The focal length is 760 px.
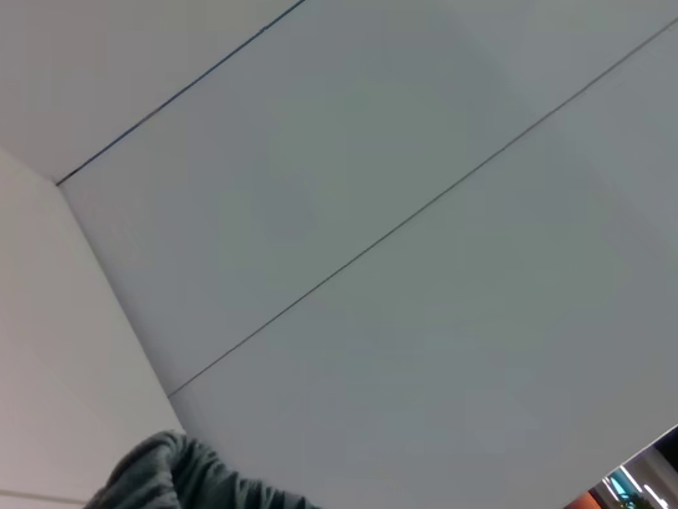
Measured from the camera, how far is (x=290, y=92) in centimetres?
100.6

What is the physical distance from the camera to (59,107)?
974 mm

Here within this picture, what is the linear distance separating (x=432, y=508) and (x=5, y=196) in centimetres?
61.8

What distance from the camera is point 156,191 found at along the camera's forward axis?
1.027 meters

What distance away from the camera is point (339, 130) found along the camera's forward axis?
3.198 feet

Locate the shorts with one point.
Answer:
(198, 500)

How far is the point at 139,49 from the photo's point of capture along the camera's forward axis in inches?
37.91

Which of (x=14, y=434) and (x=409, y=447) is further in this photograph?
(x=409, y=447)

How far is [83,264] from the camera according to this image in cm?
100.6

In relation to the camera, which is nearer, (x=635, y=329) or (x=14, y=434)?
(x=14, y=434)

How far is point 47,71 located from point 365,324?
1.606 ft

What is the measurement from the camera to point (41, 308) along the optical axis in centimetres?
80.2

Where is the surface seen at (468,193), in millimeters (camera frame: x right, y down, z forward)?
(155, -73, 907)

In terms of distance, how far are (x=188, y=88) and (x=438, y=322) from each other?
48.1 cm

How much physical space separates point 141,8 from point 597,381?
0.682 m

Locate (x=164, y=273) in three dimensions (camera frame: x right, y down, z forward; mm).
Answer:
(-228, 24, 994)

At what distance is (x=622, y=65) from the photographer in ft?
2.961

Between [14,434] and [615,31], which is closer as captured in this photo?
[14,434]
